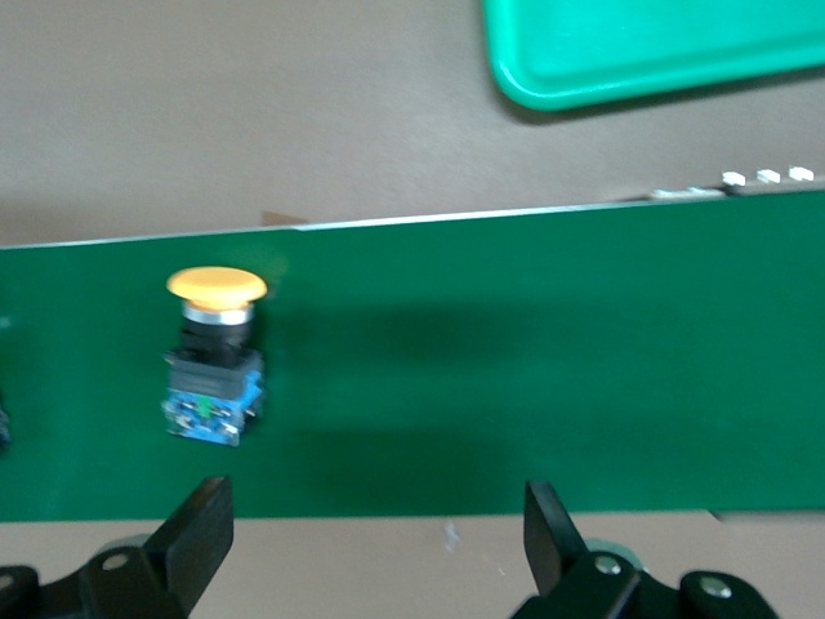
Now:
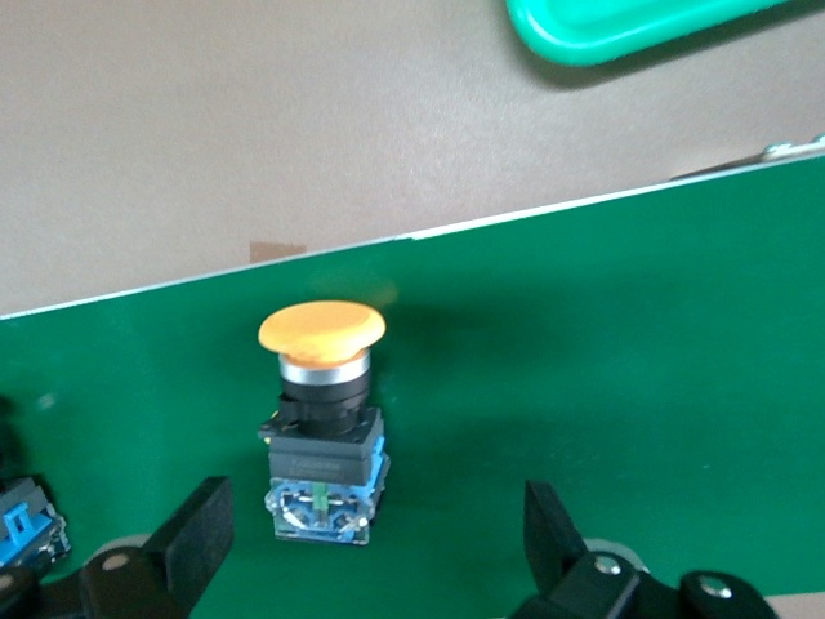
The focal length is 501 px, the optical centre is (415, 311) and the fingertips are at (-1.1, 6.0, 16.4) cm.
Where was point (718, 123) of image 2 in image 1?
[639, 167]
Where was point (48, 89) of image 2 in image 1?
[109, 63]
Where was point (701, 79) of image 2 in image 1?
[631, 132]
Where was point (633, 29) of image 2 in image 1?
[586, 87]
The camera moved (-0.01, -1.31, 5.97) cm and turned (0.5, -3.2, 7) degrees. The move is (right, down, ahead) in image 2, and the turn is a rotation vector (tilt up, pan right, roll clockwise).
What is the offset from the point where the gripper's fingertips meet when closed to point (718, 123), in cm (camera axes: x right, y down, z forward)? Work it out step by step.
In image 1: (639, 167)
Lens distortion: small
Without the rotation = (639, 167) rotated by (-0.5, 3.2, -7) degrees = (653, 139)
Disparity in x = 653 - 718 = -65 px
Pixels from centre = 653 - 415 = 238 px
Depth = (focal length * move right - pixels from centre * move ahead) / disparity = (501 * (-0.01) - 238 * 5.97) / (-65) = (-5.01 - 1420.86) / (-65) = -1425.87 / (-65) = 21.9 cm
Right of the camera: about 13.4 cm
Down from the camera: about -8.4 cm
From the fingertips = (right, down, depth) - fingertips = (13.4, -8.4, 21.9) - (-1.1, 6.0, 16.4) = (14.5, -14.4, 5.5) cm
Would the fingertips close on that exact spot? no
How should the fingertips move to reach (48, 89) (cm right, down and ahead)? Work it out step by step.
In image 1: (109, 63)
Lens distortion: small
Without the rotation = (109, 63) rotated by (-0.5, 3.2, -7) degrees = (121, 112)
Disparity in x = 121 - 48 = 73 px
Pixels from centre = 121 - 415 = -294 px
Depth = (focal length * move right - pixels from centre * move ahead) / disparity = (501 * (-0.01) - (-294) * 5.97) / 73 = (-5.01 - (-1755.18)) / 73 = 1750.17 / 73 = 24.0 cm
Right of the camera: about -17.8 cm
Down from the camera: about -10.8 cm
From the fingertips = (right, down, depth) - fingertips = (-17.8, -10.8, 24.0) - (-1.1, 6.0, 16.4) = (-16.7, -16.8, 7.6) cm
Would the fingertips close on that exact spot? no
